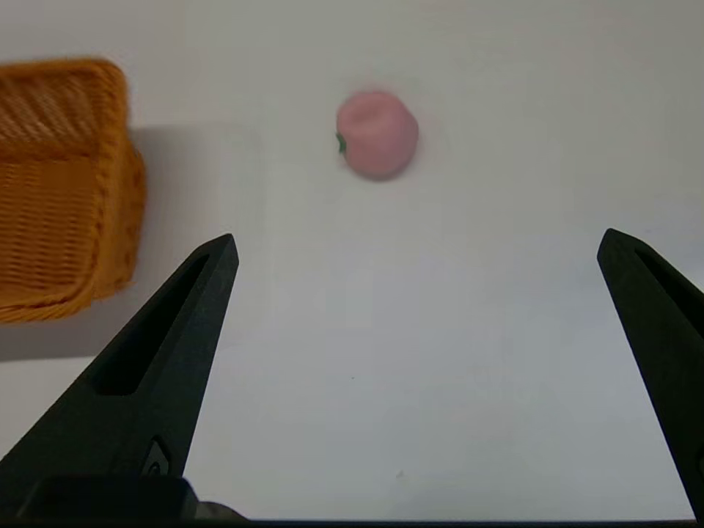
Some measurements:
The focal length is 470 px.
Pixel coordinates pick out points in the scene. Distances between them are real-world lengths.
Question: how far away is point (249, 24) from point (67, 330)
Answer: 30.7 cm

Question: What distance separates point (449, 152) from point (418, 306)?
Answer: 12.9 cm

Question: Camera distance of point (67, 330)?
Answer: 38.2 cm

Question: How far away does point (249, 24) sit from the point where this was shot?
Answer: 43.9 cm

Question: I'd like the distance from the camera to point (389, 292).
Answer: 35.9 cm

